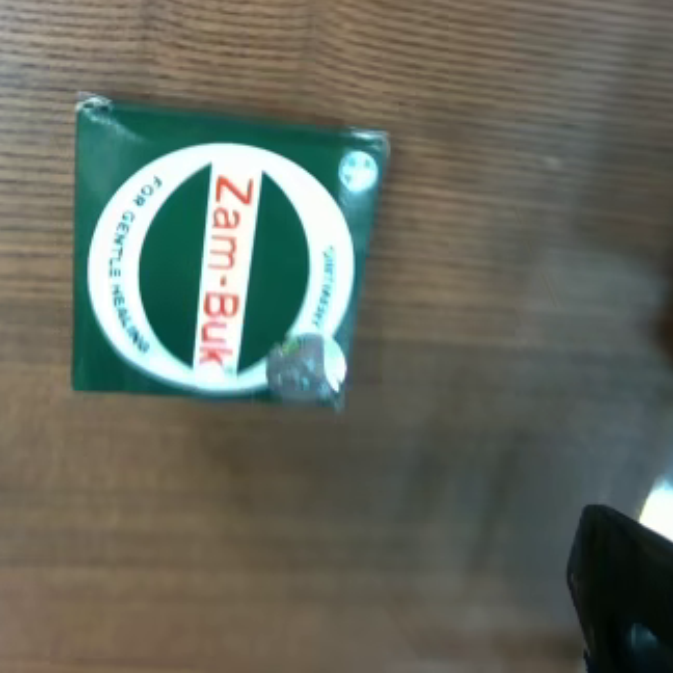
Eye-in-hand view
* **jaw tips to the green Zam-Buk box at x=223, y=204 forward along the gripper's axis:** 2.5 inches.
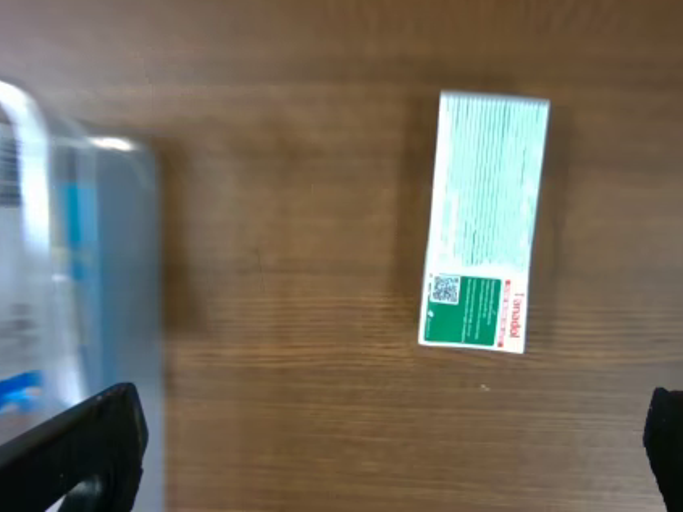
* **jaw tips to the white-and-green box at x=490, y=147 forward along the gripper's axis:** 6.5 inches.
